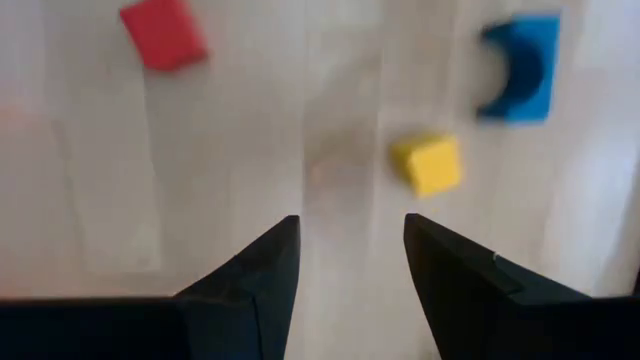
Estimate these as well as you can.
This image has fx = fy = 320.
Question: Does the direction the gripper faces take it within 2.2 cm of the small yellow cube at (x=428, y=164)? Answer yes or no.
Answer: no

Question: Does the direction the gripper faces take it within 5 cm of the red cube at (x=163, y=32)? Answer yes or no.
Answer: no

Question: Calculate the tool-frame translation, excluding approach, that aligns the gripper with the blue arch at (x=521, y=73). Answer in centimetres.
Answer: 12.0 right, 4.8 up

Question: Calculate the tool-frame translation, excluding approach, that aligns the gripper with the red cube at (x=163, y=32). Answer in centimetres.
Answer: 8.8 left, 6.9 up

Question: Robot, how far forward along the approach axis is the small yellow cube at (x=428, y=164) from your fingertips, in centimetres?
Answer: 9.1

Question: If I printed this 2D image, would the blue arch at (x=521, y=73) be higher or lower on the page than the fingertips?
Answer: higher

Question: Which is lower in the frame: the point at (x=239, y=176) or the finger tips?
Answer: the finger tips

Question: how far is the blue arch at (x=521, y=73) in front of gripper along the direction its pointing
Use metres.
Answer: 0.124

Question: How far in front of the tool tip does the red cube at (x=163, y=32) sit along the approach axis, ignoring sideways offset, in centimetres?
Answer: 7.8

